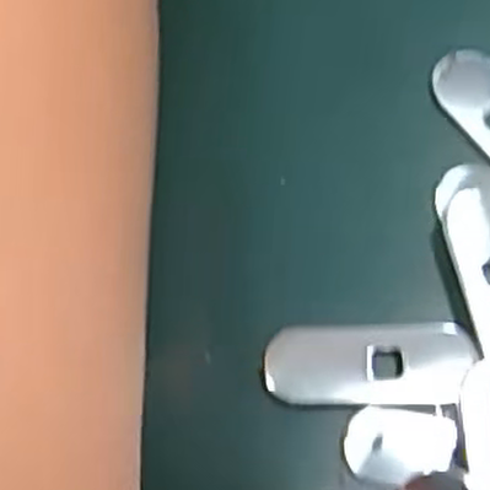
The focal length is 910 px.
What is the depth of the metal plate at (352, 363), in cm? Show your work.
Edge pixels: (262, 361), (476, 361)
True size ≈ 5.1 cm
Size in the image = 476 − 262 = 214 px
Distance = focal length × true size ÷ size in the image = 910 × 5.1 ÷ 214 = 21.7 cm
